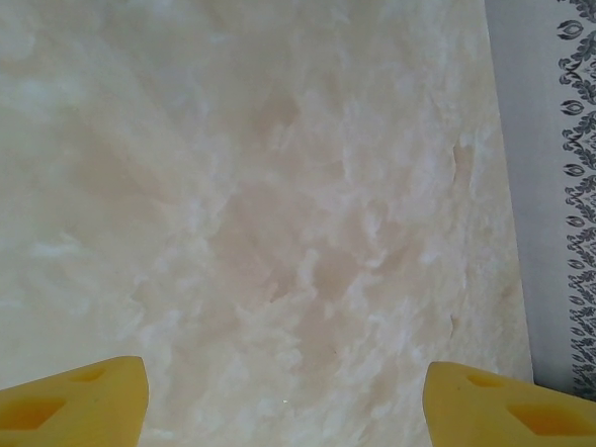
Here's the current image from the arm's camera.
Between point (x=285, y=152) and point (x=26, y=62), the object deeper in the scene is point (x=285, y=152).
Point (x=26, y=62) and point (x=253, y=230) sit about 12.0 centimeters from each other.
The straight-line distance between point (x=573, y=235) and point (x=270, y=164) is 32.9 centimeters.
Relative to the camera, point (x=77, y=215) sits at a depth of 15.8 centimeters.
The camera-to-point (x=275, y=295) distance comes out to 23.3 centimeters.
